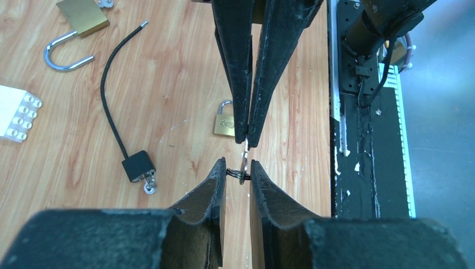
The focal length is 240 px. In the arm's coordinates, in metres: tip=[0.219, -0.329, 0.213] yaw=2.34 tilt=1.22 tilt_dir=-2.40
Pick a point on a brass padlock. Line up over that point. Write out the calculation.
Brass padlock: at (224, 120)
Going straight down, the gripper lands at: (228, 194)
Gap right in the image ~ -0.008 m
Gap up in the image ~ 0.108 m
Image right, in the arm's axes = (cos(yaw), sin(yaw)) = (cos(2.34), sin(2.34)) = (-0.696, 0.718)
Image up, in the arm's axes = (-sin(yaw), cos(yaw)) = (-0.718, -0.696)
Move = gap right * image right + gap up * image up = -0.008 * (-0.696, 0.718) + 0.108 * (-0.718, -0.696) = (-0.072, -0.081) m
Goal = tip + move = (0.219, -0.329) + (-0.072, -0.081) = (0.147, -0.410) m
Distance to move = sqrt((-0.072)**2 + (-0.081)**2) = 0.108 m
Lined up already (within 0.02 m)? 0.108 >= 0.02, so no
